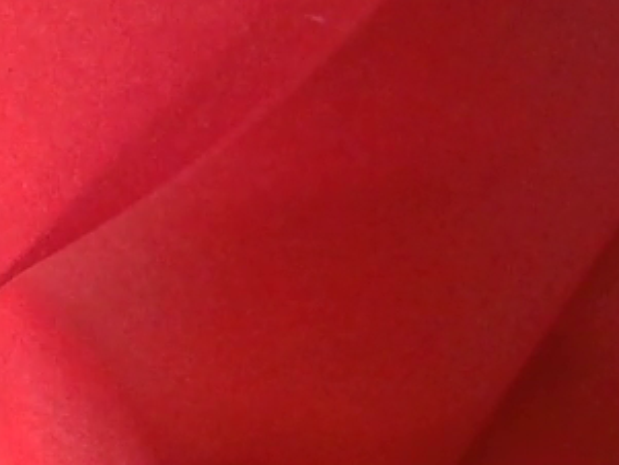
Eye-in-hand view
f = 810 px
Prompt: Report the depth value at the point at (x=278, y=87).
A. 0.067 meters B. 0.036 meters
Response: A

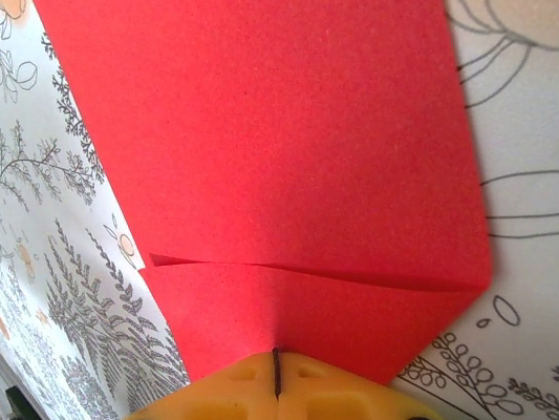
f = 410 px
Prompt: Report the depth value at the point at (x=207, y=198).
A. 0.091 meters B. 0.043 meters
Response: A

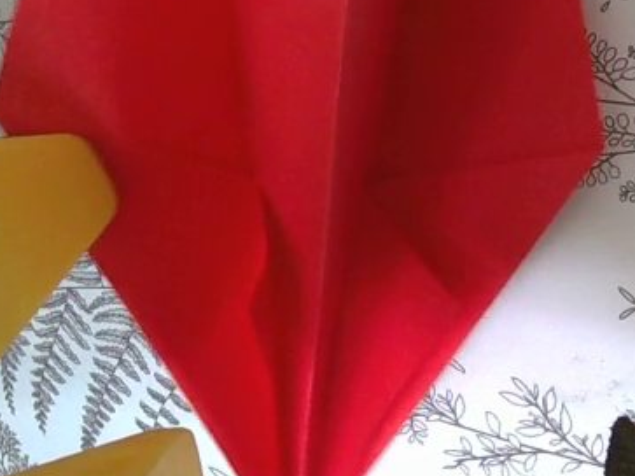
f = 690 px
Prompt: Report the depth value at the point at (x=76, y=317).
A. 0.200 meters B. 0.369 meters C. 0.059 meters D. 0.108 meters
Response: A

